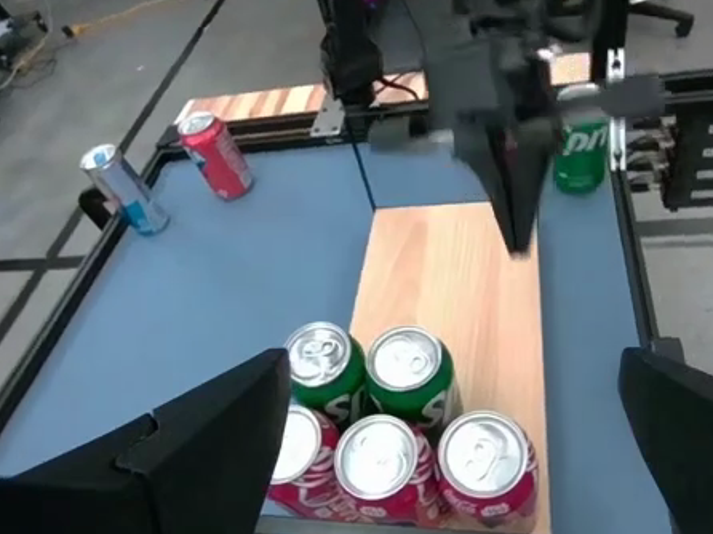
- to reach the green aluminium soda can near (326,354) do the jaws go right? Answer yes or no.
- no
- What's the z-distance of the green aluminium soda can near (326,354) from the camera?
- Roughly 37.2 centimeters from the viewpoint.
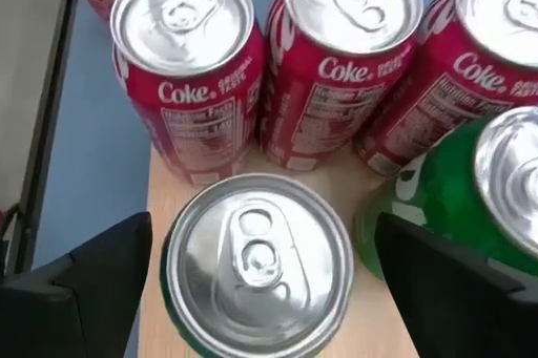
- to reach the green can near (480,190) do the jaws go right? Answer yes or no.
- yes
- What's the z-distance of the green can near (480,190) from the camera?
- Roughly 10.7 centimeters from the viewpoint.
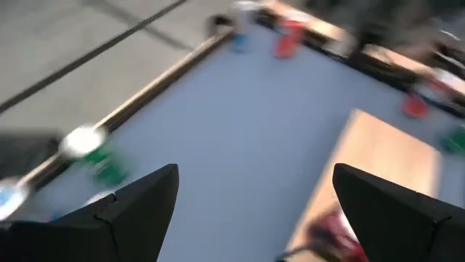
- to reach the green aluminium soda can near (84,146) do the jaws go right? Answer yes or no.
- no
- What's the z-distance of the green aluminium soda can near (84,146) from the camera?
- Roughly 35.4 centimeters from the viewpoint.
